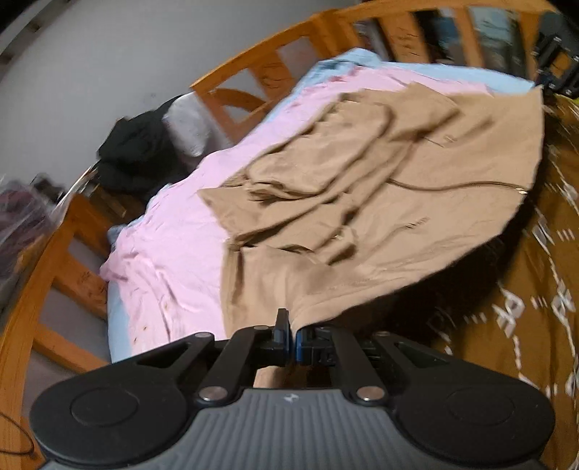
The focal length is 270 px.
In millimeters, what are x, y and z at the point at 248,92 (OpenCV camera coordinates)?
(-216, -762, 1137)

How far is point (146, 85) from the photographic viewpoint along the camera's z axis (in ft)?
5.515

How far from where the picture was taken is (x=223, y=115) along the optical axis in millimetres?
744

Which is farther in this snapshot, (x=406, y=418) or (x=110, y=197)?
(x=110, y=197)

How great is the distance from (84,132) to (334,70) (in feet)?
6.943

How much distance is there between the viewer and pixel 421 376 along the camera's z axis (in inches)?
2.48

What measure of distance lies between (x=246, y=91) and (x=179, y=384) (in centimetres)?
134.0

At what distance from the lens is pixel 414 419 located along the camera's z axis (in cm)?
4.7

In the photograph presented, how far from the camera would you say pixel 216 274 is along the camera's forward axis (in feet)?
1.249

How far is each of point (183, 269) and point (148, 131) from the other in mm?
762

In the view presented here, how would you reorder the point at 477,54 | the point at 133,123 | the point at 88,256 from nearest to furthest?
1. the point at 477,54
2. the point at 88,256
3. the point at 133,123

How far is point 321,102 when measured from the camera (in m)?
0.659

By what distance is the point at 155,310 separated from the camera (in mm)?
408

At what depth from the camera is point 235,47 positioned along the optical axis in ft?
6.006

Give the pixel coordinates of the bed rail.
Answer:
[253, 76]

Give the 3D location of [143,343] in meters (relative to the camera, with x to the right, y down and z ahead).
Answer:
(-0.246, 0.156, 0.372)

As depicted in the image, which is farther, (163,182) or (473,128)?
(163,182)

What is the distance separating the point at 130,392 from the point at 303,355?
2.51 inches
